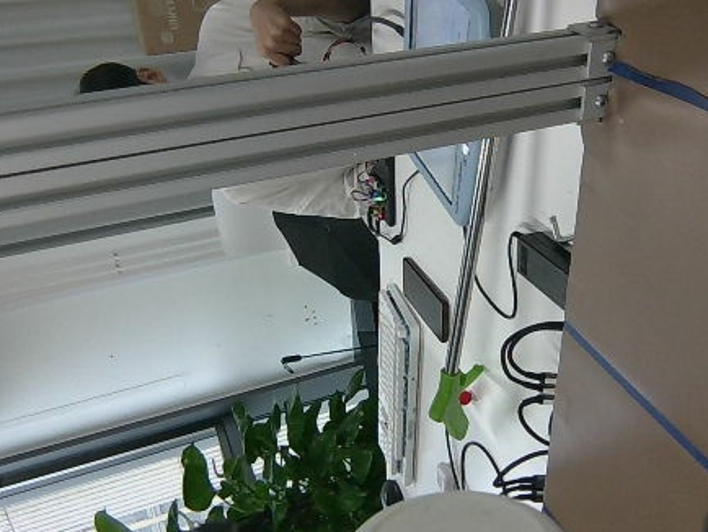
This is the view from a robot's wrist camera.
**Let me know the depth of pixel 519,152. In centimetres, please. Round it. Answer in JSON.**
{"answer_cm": 82}

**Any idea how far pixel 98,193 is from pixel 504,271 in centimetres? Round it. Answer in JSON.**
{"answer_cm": 58}

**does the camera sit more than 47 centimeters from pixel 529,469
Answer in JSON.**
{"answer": true}

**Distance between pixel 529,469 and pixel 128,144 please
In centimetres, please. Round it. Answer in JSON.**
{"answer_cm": 67}

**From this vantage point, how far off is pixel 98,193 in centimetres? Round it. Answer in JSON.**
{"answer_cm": 44}

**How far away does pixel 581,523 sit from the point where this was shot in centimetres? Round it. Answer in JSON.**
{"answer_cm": 73}

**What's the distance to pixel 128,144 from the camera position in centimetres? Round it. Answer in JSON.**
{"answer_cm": 43}

